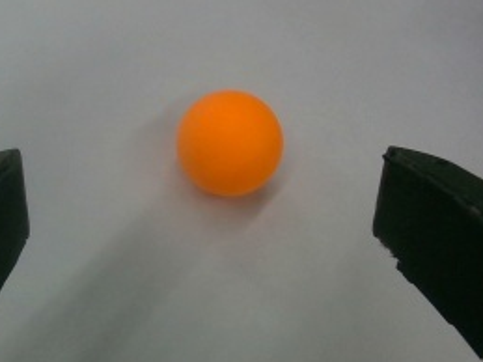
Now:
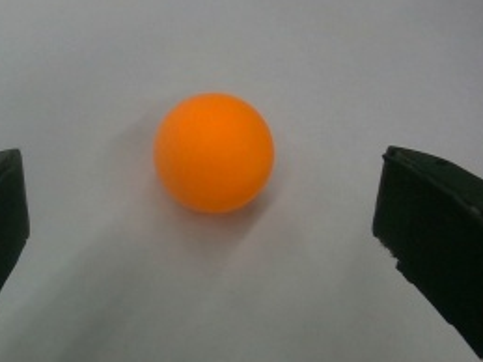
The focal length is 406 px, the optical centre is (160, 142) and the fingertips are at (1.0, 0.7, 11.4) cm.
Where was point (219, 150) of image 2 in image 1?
[235, 141]
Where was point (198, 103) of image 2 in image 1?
[216, 99]
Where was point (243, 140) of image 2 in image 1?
[256, 134]
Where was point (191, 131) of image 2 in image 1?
[210, 124]
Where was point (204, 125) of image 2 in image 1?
[222, 119]
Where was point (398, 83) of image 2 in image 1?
[397, 86]
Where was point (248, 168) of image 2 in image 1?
[261, 159]
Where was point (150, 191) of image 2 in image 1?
[167, 181]
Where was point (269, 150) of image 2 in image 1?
[279, 143]
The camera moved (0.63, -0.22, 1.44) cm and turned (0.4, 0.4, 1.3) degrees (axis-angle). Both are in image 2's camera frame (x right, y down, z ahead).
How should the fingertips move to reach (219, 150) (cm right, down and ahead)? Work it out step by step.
In image 1: (235, 141)
Lens distortion: small
Without the rotation = (235, 141) rotated by (-0.4, -0.4, -1.3) degrees = (232, 142)
Shift in x = 232 − 219 = 13 px
Pixels from centre = 232 − 160 = 72 px
Depth = (focal length × move right − pixels from centre × move ahead) ÷ shift = (406 × 0.63 − 72 × 1.44) ÷ 13 = (255.78 − 103.68) ÷ 13 = 152.1 ÷ 13 = 11.7 cm
Right of the camera = (x − centre x) × depth ÷ focal length = (219 − 160) × 11.7 ÷ 406 = 1.7 cm
Down from the camera = (y − centre y) × depth ÷ focal length = (150 − 142) × 11.7 ÷ 406 = 0.2 cm
From the fingertips = (right, down, depth) − fingertips = (1.7, 0.2, 11.7) − (1.0, 0.7, 11.4) = (0.7, -0.5, 0.3) cm
Between the fingers? yes
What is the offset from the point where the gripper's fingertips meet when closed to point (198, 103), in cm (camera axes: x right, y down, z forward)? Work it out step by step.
In image 1: (216, 99)
Lens distortion: small
Without the rotation = (216, 99) rotated by (-0.4, -0.4, -1.3) degrees = (212, 101)
Shift in x = 212 − 198 = 14 px
Pixels from centre = 212 − 160 = 52 px
Depth = (focal length × move right − pixels from centre × move ahead) ÷ shift = (406 × 0.63 − 52 × 1.44) ÷ 14 = (255.78 − 74.88) ÷ 14 = 180.9 ÷ 14 = 12.9 cm
Right of the camera = (x − centre x) × depth ÷ focal length = (198 − 160) × 12.9 ÷ 406 = 1.2 cm
Down from the camera = (y − centre y) × depth ÷ focal length = (103 − 142) × 12.9 ÷ 406 = -1.2 cm
From the fingertips = (right, down, depth) − fingertips = (1.2, -1.2, 12.9) − (1.0, 0.7, 11.4) = (0.2, -1.9, 1.5) cm
Between the fingers? no
